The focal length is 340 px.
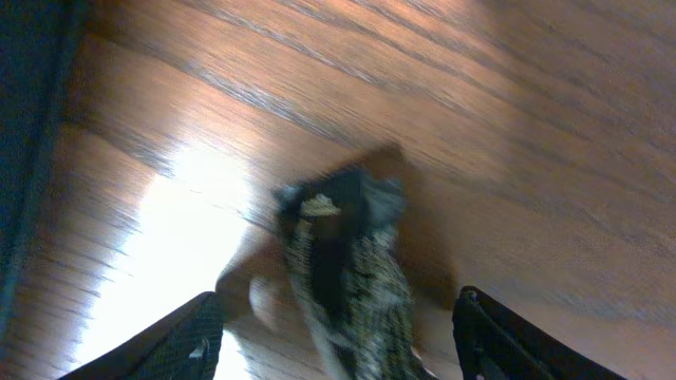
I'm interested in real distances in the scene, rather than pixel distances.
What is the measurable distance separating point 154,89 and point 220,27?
24mm

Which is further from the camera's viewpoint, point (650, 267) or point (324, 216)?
point (650, 267)

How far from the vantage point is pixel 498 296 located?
10.0 centimetres

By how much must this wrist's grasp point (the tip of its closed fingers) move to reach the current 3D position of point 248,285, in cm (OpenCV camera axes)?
(-2.5, -0.7, 0.4)

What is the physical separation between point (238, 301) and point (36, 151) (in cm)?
6.8

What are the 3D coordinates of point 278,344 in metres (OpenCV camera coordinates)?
(-0.017, 0.046, 0.101)

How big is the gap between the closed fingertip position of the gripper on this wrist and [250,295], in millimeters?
25

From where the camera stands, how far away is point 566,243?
3.86 inches

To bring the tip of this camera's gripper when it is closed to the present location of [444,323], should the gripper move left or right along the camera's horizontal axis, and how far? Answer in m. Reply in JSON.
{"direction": "right", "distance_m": 0.032}

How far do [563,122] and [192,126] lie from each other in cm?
10.2

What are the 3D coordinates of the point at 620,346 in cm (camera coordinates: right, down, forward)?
(8.6, 4.8, 10.2)

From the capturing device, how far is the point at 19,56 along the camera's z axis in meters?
0.09

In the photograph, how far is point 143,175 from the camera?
9.5cm

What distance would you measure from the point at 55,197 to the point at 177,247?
37 mm

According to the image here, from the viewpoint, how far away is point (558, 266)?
9.9 cm

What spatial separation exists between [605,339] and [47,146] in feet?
0.56

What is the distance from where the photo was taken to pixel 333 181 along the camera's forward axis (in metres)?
0.08

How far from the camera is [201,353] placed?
0.274 feet

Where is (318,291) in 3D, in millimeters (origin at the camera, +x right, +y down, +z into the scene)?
(-4, 24, 78)

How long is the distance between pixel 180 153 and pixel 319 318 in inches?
2.27

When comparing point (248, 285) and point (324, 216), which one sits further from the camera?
point (248, 285)

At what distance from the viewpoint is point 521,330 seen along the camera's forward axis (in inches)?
2.72

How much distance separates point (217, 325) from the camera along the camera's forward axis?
93 millimetres
